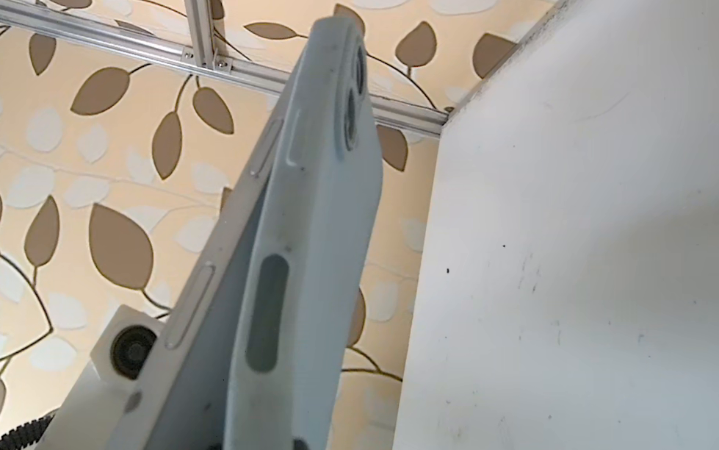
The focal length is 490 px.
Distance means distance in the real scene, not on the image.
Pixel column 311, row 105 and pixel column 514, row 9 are 58.0 centimetres apart.
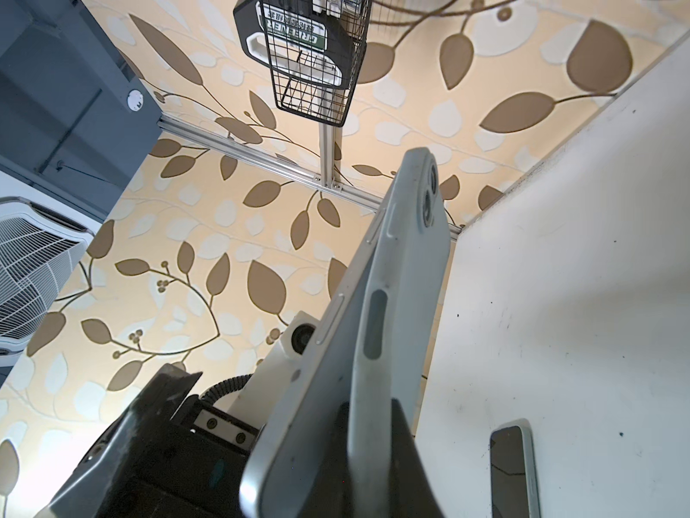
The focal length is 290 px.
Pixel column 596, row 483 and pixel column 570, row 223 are 27.5 centimetres apart.
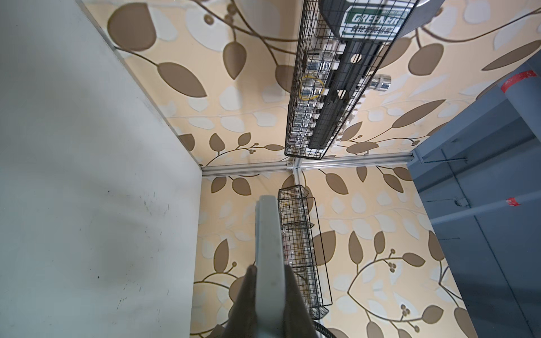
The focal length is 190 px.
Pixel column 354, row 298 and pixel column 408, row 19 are 74.9 centimetres apart.
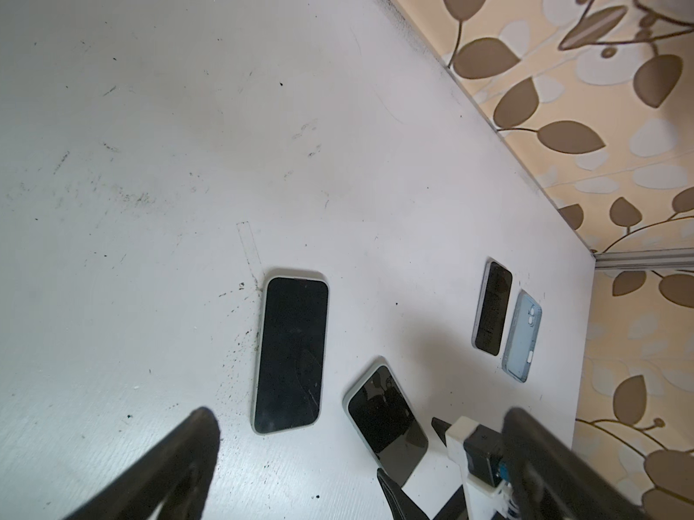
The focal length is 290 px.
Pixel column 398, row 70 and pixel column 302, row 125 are 19.2 centimetres apart.
